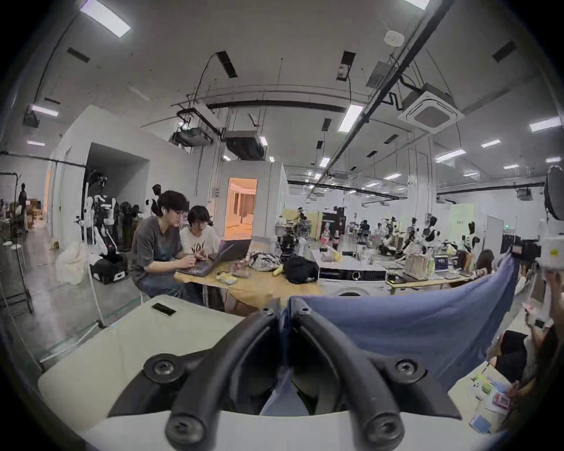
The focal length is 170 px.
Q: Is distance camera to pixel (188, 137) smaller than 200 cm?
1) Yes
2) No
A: 2)
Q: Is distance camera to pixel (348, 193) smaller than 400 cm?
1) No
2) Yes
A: 1)
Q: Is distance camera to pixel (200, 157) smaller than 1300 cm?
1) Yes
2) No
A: 1)
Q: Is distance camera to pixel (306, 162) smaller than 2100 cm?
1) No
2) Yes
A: 2)
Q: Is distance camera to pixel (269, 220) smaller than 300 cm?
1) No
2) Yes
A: 1)
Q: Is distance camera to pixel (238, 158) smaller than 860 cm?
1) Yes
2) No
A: 1)
